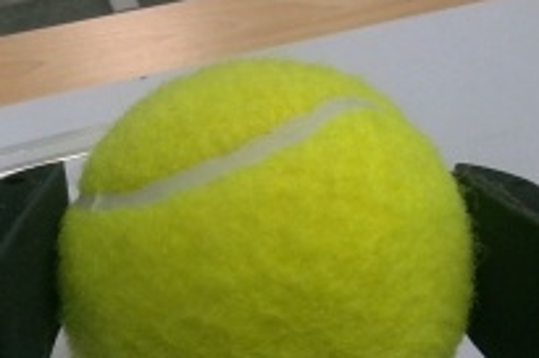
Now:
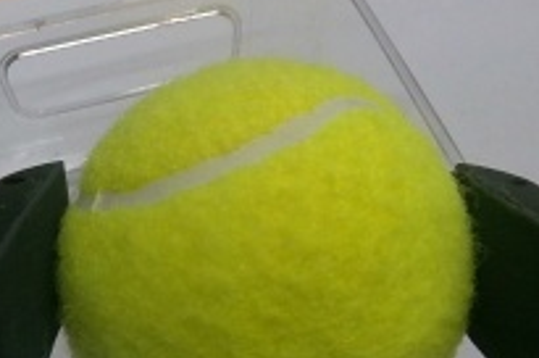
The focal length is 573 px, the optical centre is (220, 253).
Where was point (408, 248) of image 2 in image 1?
on the gripper
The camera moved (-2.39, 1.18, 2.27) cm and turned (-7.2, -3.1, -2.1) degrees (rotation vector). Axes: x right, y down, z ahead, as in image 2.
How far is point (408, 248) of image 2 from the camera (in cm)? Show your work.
Match in image 1: it moves with the camera, so can't triangulate
Estimated depth ~ 6.5 cm
